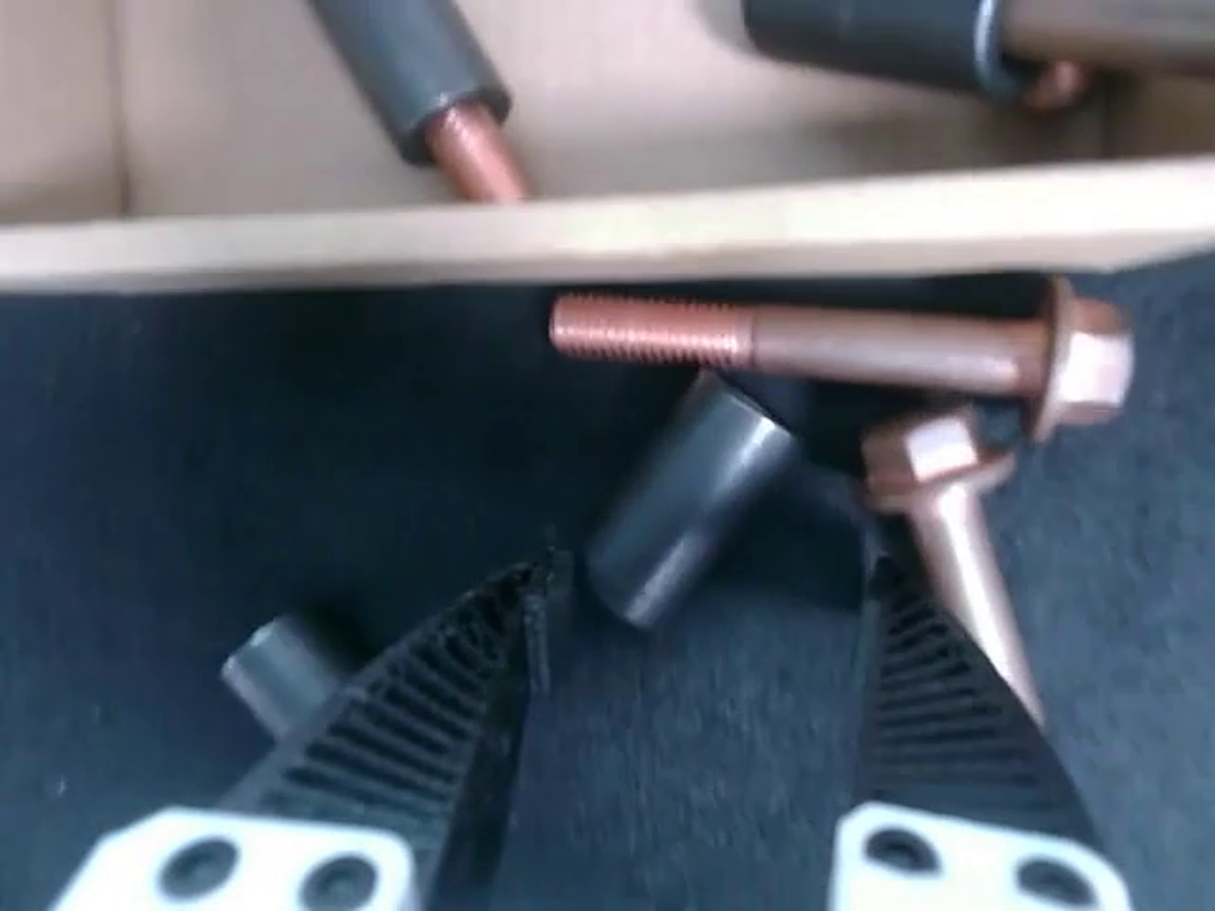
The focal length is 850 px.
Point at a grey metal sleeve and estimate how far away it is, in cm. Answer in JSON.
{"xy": [724, 450], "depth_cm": 12.1}
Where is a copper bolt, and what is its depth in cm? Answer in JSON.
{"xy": [1065, 359], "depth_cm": 10.4}
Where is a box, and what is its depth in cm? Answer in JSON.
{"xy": [196, 143], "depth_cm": 14.1}
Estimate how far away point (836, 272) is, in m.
0.117
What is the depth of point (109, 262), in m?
0.097
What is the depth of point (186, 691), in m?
0.148
